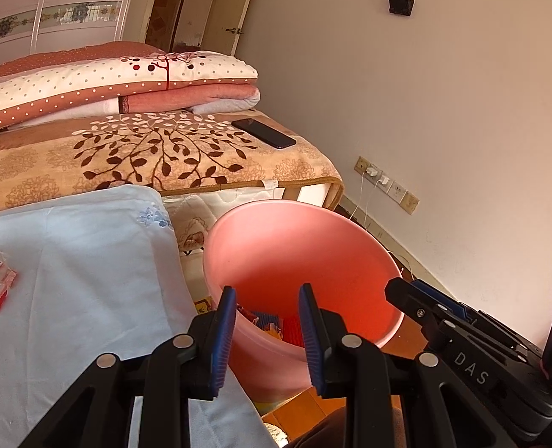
How far from the camera would you say pixel (47, 254) is?
[1] 20.2 centimetres
[2] 35.5 centimetres
1
Find the real distance, not the image one, between pixel (437, 248) and pixel (47, 254).
[1] 137.3 centimetres
[2] 85.6 centimetres
1
quick q: pixel (437, 248) under 70 centimetres from the cam?
[1] No
[2] Yes
1
Distance from pixel (149, 51) to pixel (252, 408)?
[1] 151.8 centimetres
[2] 280.3 centimetres
[3] 44.5 centimetres
[4] 82.2 centimetres
1
Give me the depth of pixel (252, 408).
[1] 7.5 centimetres
[2] 15.8 centimetres
2
Could you estimate how far pixel (407, 130) is from the camera?
[1] 112.9 centimetres
[2] 197.3 centimetres
1
Need to know the nearer one: pixel (149, 51) or pixel (179, 88).
[1] pixel (179, 88)
[2] pixel (149, 51)
1
